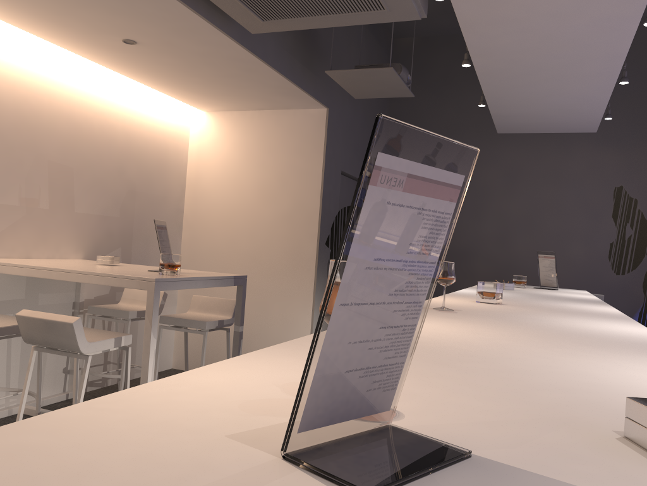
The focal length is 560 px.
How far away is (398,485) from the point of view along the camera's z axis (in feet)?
1.66

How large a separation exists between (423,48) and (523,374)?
21.1 feet

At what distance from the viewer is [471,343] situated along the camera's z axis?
4.61ft

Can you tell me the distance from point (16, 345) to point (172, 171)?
219cm

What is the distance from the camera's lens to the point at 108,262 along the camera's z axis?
389cm

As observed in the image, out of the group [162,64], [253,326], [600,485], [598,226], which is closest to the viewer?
[600,485]

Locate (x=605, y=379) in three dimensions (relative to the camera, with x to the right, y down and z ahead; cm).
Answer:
(54, 26, 108)

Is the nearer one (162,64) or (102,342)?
(102,342)

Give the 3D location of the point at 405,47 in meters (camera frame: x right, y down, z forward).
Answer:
(1.02, -2.43, 6.96)

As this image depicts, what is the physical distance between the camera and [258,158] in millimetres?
5388

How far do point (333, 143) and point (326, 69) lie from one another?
0.68 m

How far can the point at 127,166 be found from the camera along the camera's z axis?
4882 mm

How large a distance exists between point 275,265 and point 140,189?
1405mm

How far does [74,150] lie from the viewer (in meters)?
4.34

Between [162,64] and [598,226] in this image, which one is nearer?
[162,64]

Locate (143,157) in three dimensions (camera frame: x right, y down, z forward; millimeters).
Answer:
(-1630, -774, 5063)

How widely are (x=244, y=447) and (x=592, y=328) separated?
1.73 metres

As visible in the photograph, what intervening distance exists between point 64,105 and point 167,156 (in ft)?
4.15

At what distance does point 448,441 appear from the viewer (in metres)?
0.64

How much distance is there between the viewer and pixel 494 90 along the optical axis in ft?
13.9

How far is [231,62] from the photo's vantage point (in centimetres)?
404

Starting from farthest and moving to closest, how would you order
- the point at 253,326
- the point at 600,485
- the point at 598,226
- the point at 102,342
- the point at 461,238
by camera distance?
the point at 461,238 > the point at 598,226 > the point at 253,326 > the point at 102,342 > the point at 600,485

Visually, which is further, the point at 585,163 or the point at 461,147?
the point at 585,163
